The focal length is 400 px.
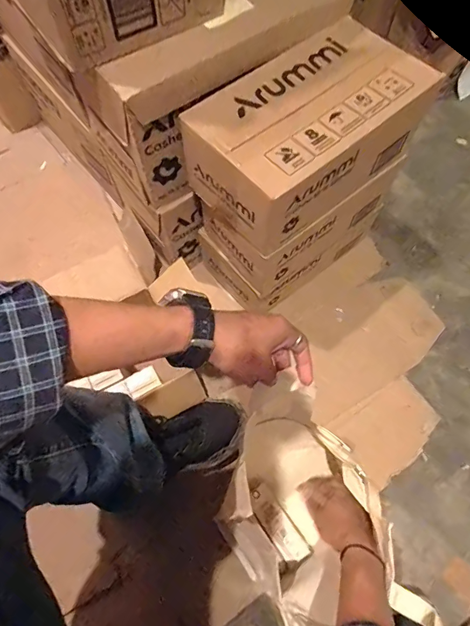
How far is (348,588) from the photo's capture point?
43.2 cm

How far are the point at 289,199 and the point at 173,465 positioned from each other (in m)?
0.411

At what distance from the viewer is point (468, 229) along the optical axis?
0.861 meters

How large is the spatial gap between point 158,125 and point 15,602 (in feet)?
1.665

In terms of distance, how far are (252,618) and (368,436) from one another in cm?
33.3

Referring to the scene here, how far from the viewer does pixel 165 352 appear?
0.303 metres

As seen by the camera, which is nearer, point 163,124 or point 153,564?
point 163,124

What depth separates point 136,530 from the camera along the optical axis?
0.627 m

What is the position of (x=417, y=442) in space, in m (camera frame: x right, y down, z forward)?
(0.312, 0.221, 0.678)

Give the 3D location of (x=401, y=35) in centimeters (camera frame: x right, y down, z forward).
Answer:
(39.0, -64.9, 92.7)

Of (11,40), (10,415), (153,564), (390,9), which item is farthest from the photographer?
(390,9)

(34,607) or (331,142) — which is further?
(331,142)

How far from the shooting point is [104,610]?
58.1 cm

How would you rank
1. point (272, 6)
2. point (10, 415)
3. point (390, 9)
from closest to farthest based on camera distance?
point (10, 415) → point (272, 6) → point (390, 9)

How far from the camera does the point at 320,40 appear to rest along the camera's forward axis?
1.728ft

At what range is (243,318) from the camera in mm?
338

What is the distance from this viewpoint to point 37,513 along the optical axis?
1.966 ft

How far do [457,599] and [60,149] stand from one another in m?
1.140

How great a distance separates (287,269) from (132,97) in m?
0.322

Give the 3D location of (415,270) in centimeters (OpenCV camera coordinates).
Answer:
(36.6, -8.7, 80.4)

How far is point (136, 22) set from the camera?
44.6 centimetres

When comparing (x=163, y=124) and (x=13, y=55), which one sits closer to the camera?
(x=163, y=124)

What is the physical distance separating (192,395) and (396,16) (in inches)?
37.73
